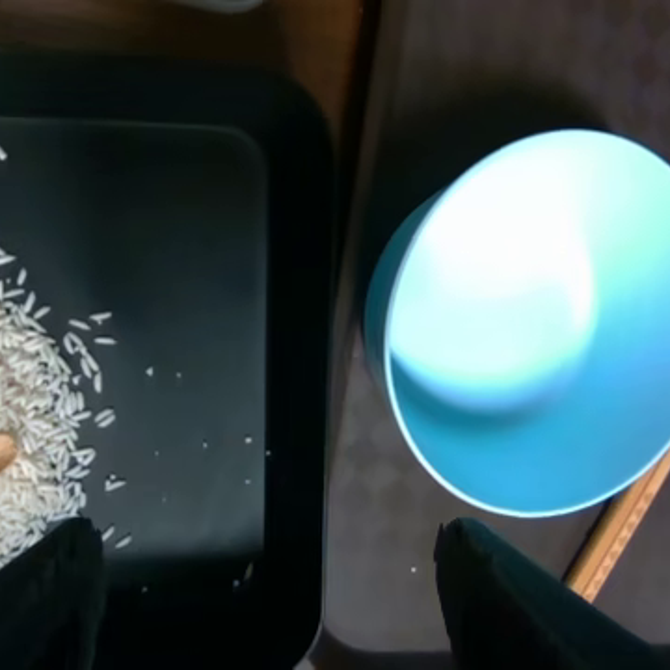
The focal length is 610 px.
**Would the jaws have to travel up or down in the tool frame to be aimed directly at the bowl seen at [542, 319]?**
down

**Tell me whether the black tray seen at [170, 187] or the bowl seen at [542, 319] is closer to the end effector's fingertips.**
black tray

